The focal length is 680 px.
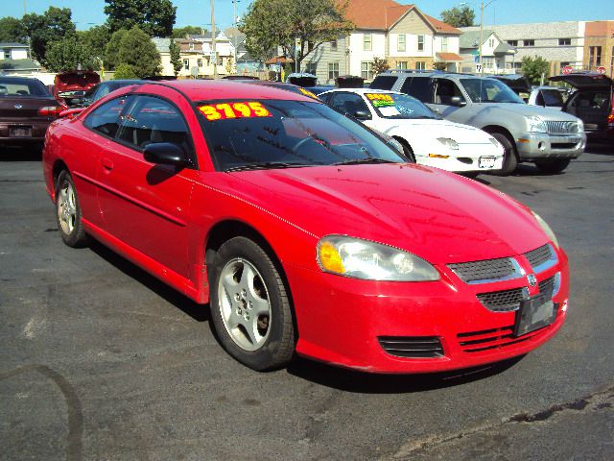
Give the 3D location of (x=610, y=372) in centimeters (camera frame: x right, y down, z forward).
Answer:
(165, 77, 368)

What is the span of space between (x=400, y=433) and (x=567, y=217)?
5.89 m

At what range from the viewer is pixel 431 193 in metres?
3.83

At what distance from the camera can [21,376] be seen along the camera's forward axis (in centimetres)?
347

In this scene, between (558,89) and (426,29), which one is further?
(426,29)

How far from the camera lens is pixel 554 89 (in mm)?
19688

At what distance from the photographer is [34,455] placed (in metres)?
2.75

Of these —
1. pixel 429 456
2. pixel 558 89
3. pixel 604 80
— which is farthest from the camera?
pixel 558 89

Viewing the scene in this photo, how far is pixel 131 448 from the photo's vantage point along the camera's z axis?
2.82m

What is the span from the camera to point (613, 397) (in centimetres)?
338

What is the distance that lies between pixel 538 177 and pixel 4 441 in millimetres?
10638

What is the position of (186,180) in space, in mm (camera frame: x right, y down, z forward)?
(-720, -301, 4055)

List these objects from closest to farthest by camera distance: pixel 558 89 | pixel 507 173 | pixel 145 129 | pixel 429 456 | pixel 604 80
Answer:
pixel 429 456 → pixel 145 129 → pixel 507 173 → pixel 604 80 → pixel 558 89

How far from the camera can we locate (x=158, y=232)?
4.29 meters

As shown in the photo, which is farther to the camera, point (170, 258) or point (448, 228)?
point (170, 258)

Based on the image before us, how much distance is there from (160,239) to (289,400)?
1514 mm

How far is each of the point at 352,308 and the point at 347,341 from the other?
17 centimetres

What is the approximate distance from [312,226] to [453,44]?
225 ft

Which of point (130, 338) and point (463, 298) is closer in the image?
point (463, 298)

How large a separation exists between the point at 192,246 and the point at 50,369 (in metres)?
1.01

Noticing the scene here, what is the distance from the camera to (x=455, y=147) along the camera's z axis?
988 centimetres

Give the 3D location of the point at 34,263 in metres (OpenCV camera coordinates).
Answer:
(-2.25, 0.27, 5.59)

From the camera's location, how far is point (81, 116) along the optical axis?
5910mm
